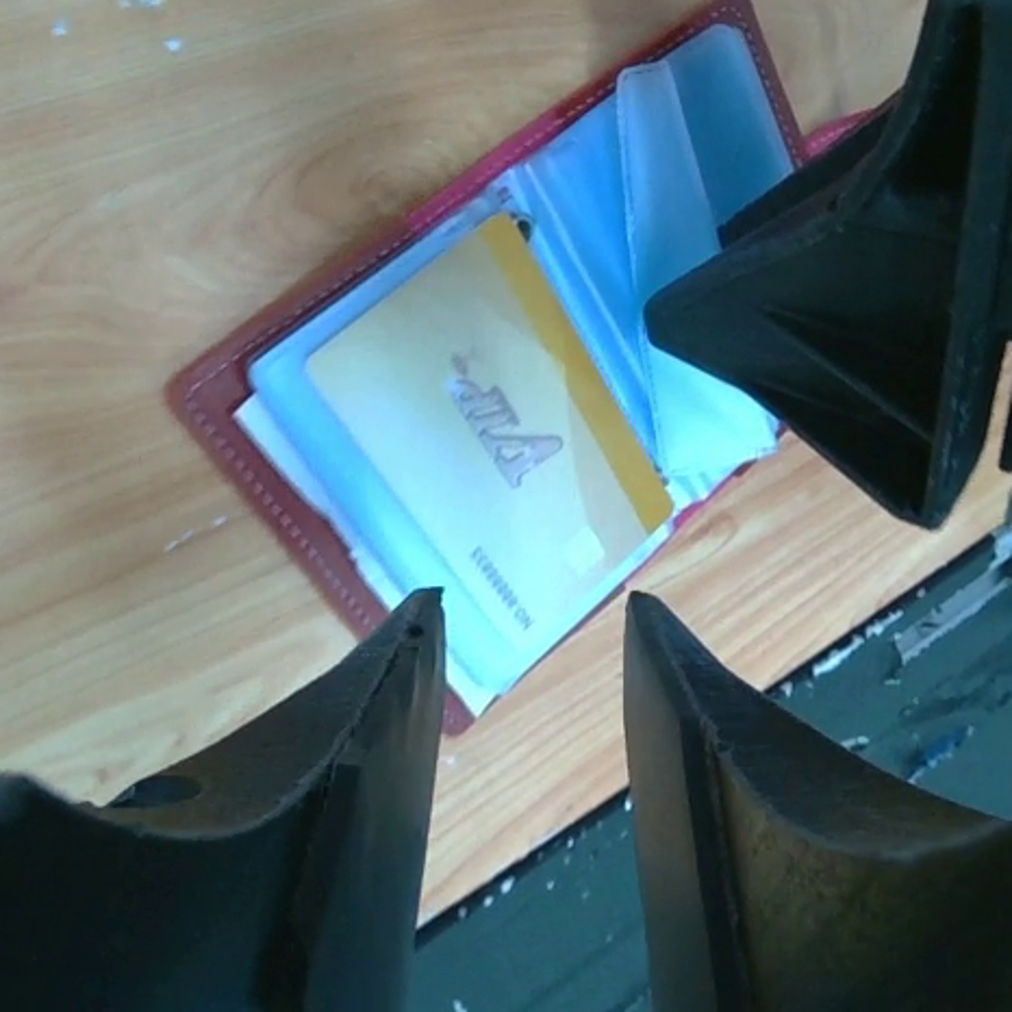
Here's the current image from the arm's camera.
Side to side, the width of the tan credit card is about 2.1 inches.
Judging by eye, the card holder at <667, 144> is 8.2 inches from the camera.
The image puts the tan credit card at a depth of 7.8 inches.
